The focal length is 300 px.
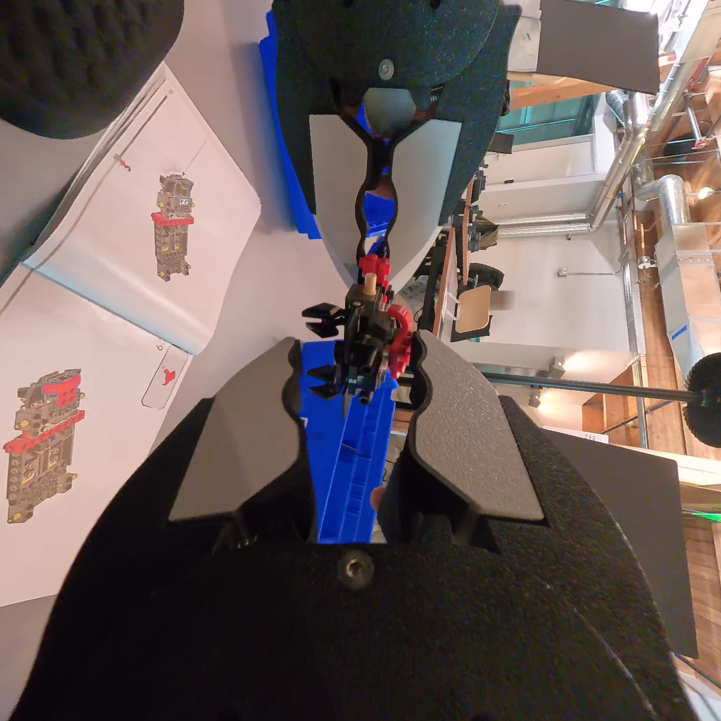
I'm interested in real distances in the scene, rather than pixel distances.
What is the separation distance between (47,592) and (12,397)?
133mm

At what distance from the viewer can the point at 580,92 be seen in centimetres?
376.6

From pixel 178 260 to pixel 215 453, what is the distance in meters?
0.240

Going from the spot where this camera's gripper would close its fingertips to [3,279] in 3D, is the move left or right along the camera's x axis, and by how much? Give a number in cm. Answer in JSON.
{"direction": "left", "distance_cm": 19.7}

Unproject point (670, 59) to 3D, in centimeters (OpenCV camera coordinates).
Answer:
(340.9, -330.9, 332.6)

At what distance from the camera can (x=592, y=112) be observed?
4.869 m

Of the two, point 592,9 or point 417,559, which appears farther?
point 592,9

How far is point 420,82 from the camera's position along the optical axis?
0.115 metres

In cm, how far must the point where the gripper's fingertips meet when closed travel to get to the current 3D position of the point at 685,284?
408.8

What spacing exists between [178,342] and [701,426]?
2.008 metres

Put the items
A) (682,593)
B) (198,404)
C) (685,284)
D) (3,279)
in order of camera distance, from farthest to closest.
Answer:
(685,284) → (682,593) → (3,279) → (198,404)

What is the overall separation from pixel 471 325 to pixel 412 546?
2.144 meters

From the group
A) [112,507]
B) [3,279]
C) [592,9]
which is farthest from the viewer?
[592,9]

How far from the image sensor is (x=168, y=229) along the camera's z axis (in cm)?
24.5

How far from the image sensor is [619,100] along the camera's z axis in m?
4.354

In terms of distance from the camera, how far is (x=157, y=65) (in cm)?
21.7

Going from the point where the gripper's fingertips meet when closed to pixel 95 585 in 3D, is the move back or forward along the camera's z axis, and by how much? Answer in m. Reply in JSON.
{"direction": "back", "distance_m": 0.092}

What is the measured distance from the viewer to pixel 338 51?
0.113 m

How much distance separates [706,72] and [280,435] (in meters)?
6.042

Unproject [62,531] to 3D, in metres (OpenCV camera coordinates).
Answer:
(-0.198, 0.114, 0.201)

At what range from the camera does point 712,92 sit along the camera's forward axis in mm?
3286

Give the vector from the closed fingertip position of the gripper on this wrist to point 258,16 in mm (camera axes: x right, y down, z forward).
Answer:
(-104, -346, 169)

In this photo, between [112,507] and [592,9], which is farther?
[592,9]

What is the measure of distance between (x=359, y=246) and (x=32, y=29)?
0.199 metres

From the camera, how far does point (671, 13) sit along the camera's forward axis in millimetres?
3239

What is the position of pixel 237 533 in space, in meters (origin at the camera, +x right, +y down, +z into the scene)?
(-0.026, 0.036, 0.063)

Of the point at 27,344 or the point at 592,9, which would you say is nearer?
the point at 27,344
